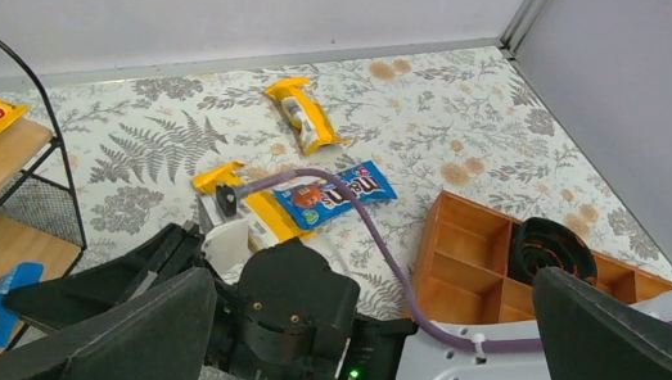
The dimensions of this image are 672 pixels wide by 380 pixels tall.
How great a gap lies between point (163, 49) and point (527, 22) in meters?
0.607

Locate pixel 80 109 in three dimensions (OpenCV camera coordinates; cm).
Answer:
(-28.4, -8.9, 64.4)

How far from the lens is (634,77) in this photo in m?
0.800

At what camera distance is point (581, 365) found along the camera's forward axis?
0.109 m

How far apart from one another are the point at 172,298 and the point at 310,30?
713mm

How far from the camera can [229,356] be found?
1.229 feet

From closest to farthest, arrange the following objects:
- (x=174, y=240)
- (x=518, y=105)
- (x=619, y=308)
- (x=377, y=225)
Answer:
(x=619, y=308) < (x=174, y=240) < (x=377, y=225) < (x=518, y=105)

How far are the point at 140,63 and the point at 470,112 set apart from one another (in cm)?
45.9

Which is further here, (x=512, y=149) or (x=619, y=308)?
(x=512, y=149)

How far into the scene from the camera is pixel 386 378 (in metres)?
0.348

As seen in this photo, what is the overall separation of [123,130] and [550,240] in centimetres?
50.0

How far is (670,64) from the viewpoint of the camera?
2.460 ft

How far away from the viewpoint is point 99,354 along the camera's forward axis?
3.56 inches

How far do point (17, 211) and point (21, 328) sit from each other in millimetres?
153

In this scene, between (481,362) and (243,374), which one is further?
(243,374)

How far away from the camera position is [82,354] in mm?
87

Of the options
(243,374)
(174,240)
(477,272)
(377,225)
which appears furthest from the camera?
(377,225)

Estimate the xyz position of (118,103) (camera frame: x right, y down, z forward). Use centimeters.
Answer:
(-24.9, -10.0, 66.3)

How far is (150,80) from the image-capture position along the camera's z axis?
0.697m

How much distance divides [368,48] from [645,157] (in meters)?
0.459

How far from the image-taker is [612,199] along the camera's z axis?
0.777 meters

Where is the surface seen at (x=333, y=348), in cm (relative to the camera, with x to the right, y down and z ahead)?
(-0.1, 9.6, 33.2)

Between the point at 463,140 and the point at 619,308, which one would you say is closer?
the point at 619,308
